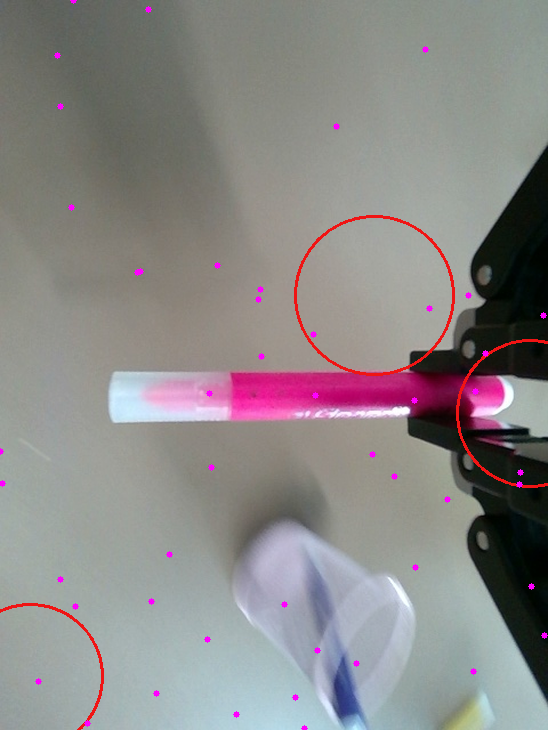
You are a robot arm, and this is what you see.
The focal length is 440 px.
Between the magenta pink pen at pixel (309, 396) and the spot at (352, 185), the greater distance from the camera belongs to the spot at (352, 185).
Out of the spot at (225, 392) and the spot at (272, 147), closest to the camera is the spot at (225, 392).
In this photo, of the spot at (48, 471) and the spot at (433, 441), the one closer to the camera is the spot at (433, 441).
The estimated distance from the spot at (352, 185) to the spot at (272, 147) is 7.9 centimetres.
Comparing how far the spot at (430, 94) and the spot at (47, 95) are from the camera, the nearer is the spot at (47, 95).
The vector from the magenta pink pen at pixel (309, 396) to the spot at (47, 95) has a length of 20.0 centimetres.
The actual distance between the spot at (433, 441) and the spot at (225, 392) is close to 6.7 centimetres.
